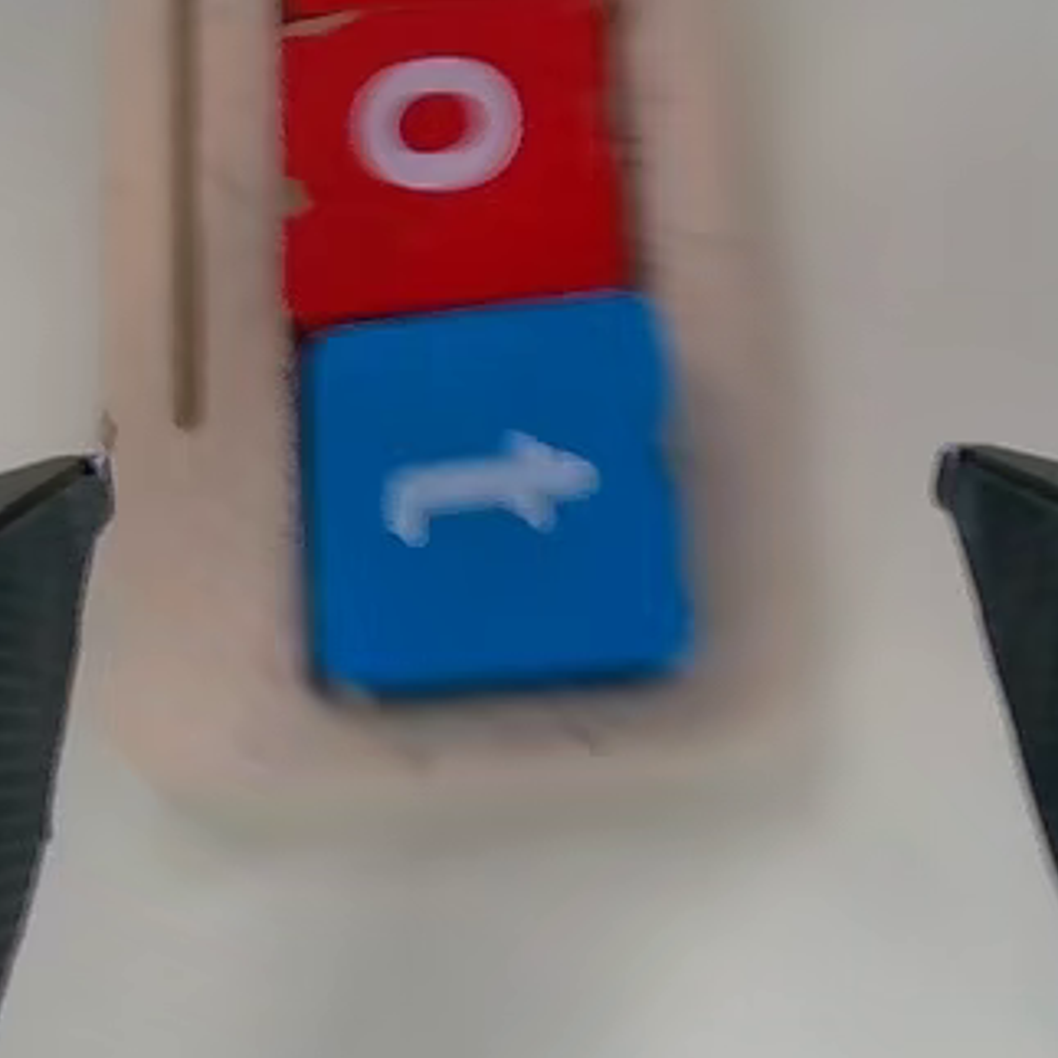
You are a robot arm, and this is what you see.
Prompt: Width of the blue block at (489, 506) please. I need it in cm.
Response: 3.2

